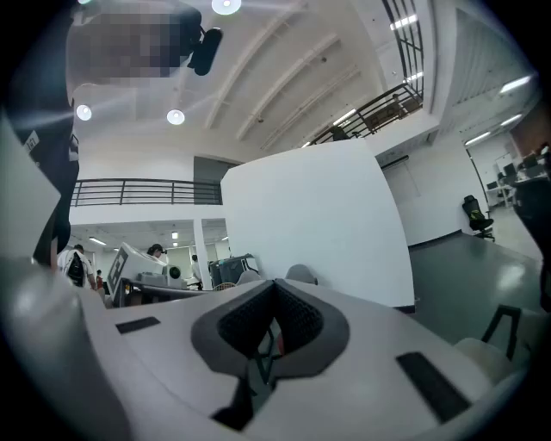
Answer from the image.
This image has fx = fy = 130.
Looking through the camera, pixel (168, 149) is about 339 centimetres away.
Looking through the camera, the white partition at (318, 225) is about 167 centimetres away.
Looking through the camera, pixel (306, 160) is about 179 centimetres away.
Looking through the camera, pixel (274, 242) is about 228 centimetres away.
